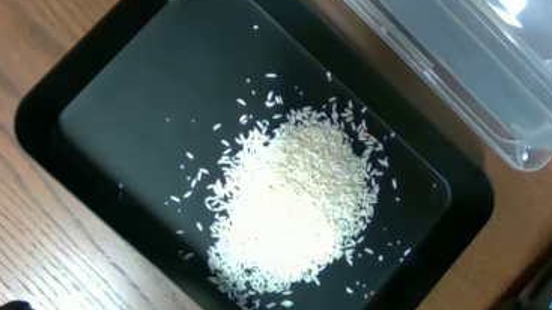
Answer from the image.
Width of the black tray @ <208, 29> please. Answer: 20.3 cm.
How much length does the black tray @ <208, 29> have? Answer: 28.8 cm.
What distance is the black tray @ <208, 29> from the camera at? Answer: 34.8 cm.
